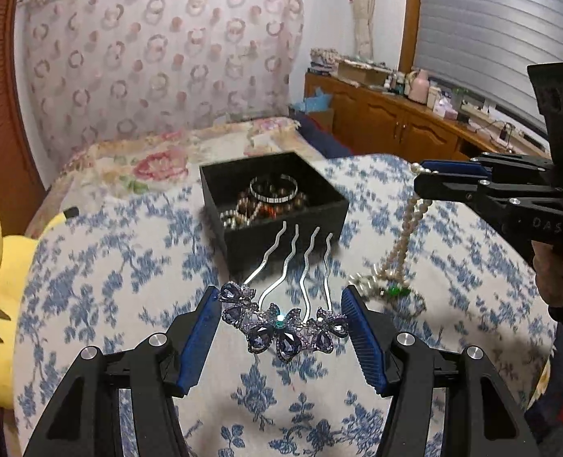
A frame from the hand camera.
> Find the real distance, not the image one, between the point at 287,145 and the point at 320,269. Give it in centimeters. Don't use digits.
one hundred one centimetres
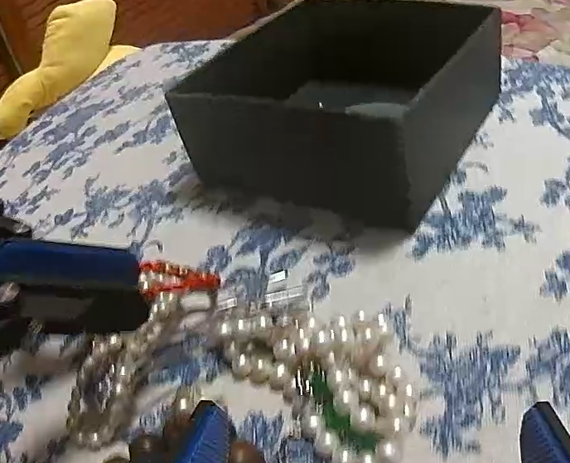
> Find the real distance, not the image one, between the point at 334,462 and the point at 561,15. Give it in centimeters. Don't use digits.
one hundred twenty centimetres
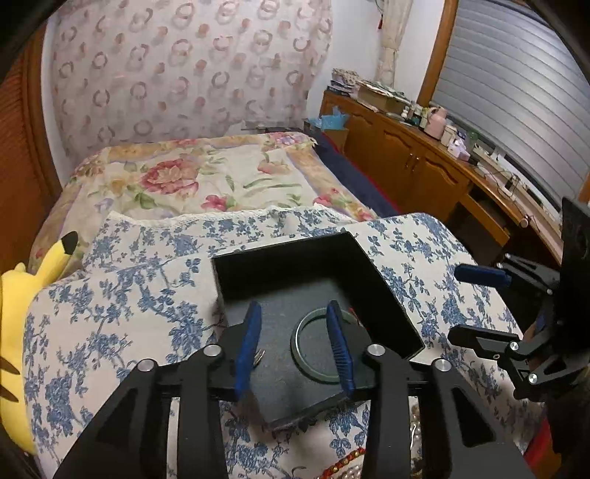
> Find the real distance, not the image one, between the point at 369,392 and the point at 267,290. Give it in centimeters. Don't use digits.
sixteen centimetres
